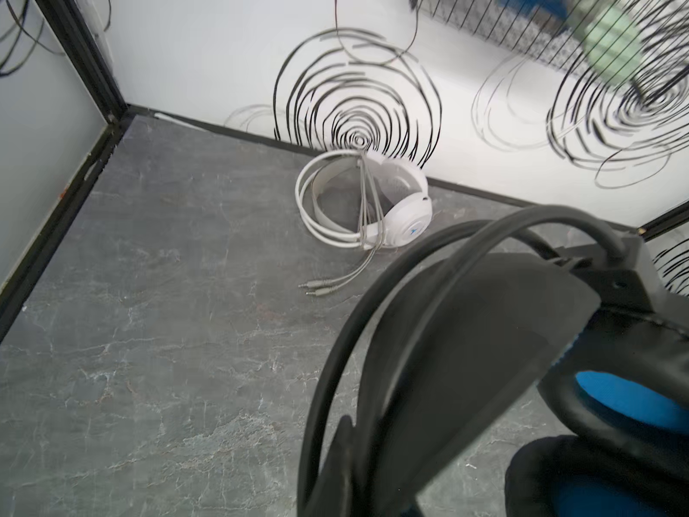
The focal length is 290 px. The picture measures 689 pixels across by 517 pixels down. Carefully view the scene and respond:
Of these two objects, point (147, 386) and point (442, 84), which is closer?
point (147, 386)

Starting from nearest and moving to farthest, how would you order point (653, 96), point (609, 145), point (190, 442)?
point (190, 442) → point (653, 96) → point (609, 145)

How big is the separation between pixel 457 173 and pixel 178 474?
2.132 ft

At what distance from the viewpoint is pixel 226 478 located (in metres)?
0.326

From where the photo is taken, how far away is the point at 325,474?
0.231ft

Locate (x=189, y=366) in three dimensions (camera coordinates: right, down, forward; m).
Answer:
(-0.190, 0.125, 0.368)

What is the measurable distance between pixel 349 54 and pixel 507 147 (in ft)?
1.121

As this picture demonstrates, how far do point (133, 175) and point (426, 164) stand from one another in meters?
0.521

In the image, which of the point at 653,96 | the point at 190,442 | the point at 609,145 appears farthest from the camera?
the point at 609,145

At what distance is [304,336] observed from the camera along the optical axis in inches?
16.10

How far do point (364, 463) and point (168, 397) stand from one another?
367 millimetres

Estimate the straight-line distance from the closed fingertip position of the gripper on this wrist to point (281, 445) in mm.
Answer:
310

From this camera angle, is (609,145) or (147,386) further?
(609,145)

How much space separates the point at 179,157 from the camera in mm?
498

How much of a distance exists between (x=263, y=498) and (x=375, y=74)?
0.571 m

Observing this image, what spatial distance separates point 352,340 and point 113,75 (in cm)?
65.5

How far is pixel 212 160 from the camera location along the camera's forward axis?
20.01 inches

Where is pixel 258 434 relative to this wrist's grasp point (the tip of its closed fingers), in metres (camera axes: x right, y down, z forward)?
(-0.107, 0.144, 0.256)

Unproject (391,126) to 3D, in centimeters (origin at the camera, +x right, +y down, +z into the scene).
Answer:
(9.1, -23.4, 54.6)

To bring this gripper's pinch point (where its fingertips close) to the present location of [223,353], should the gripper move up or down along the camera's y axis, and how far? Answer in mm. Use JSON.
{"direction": "down", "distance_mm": 62}

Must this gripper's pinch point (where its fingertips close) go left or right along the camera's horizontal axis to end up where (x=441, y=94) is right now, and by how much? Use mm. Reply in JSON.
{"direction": "right", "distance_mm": 162}

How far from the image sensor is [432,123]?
0.531 m

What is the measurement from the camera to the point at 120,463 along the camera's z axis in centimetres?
31.8

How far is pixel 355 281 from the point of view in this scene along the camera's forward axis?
0.461 metres

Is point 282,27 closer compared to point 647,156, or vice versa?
point 282,27

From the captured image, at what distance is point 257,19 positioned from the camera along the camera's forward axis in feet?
1.419

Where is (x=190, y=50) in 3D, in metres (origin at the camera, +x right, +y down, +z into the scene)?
(-0.240, -0.306, 0.478)
